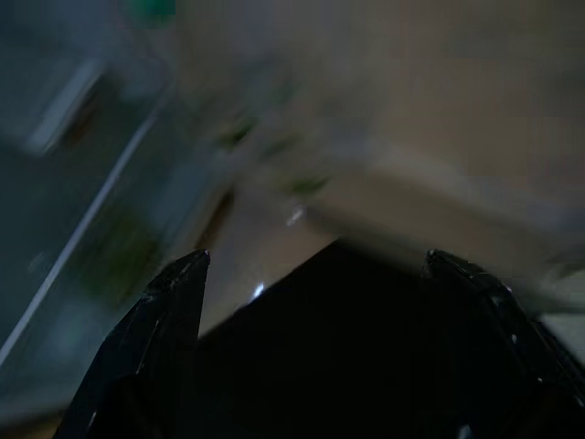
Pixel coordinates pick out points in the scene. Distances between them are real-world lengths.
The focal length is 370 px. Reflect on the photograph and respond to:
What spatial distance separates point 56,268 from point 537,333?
0.564m

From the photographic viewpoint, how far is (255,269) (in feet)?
2.493

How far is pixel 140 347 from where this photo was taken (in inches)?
2.72

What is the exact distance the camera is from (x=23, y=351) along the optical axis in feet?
1.618

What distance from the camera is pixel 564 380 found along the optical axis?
6.1 cm

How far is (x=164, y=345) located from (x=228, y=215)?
2.445 ft

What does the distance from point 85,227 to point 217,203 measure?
32.7cm

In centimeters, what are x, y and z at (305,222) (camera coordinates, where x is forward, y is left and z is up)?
(77.7, -2.4, -0.5)

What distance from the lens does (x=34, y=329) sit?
49.6cm

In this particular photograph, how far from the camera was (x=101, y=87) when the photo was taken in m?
0.521

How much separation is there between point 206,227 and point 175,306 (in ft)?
2.417

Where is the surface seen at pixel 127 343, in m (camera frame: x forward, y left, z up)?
(0.072, 0.033, -0.025)

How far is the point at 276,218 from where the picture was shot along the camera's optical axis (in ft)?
2.605

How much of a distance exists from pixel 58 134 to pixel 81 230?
13.3 cm

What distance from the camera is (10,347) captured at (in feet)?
1.539

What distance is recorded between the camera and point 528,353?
0.218 ft

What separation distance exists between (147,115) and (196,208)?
0.245m

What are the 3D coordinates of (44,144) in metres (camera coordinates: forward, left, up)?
(0.476, 0.331, 0.099)
